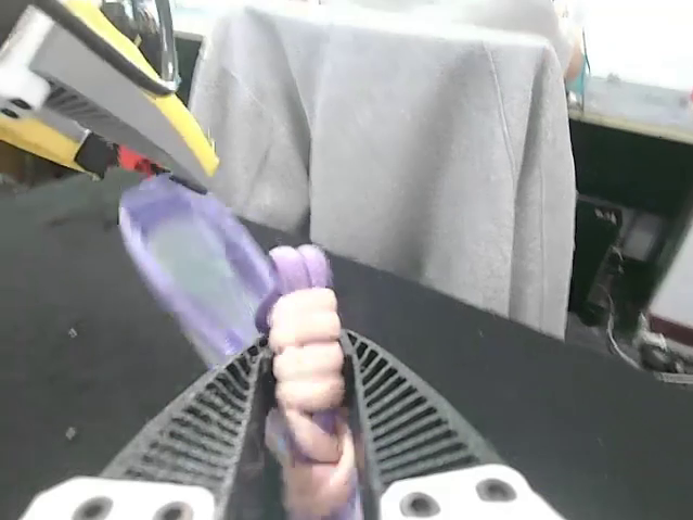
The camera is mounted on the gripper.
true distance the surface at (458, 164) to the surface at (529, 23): 0.172 metres
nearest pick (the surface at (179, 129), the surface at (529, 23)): the surface at (179, 129)
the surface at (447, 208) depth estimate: 0.548 metres
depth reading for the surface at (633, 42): 1.655 metres
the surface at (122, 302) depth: 0.446 metres
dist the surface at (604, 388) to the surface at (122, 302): 0.415 metres
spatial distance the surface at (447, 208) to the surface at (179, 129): 0.406 metres
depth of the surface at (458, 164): 0.525 metres
